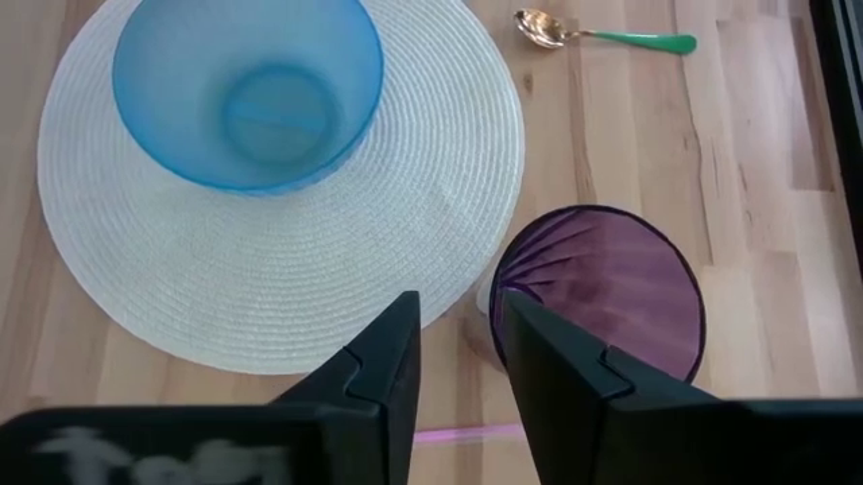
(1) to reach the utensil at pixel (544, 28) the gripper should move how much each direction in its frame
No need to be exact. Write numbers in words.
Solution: nine centimetres to the right, nine centimetres up, thirty-two centimetres forward
